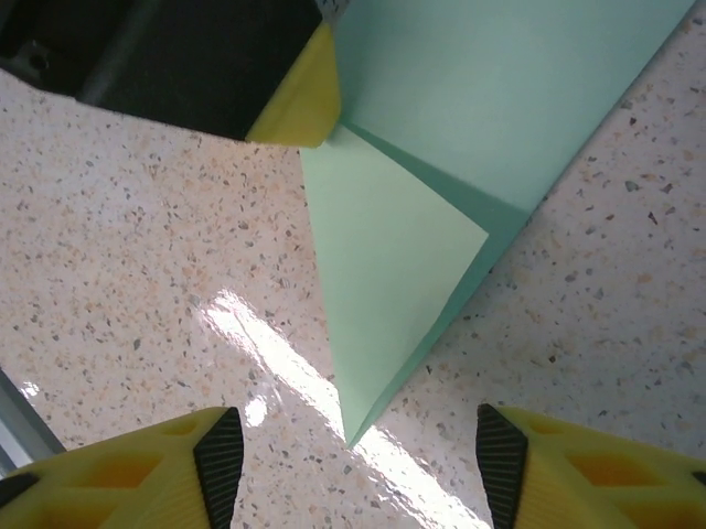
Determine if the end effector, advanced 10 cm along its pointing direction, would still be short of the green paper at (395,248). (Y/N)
N

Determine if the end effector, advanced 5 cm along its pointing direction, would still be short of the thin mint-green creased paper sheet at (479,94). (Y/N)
Y

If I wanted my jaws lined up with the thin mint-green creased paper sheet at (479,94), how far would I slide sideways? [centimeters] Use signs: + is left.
-4.3

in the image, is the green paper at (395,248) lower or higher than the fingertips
higher

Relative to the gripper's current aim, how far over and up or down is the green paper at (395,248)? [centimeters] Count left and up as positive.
[-1.3, 1.1]

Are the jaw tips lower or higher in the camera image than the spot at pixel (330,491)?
higher

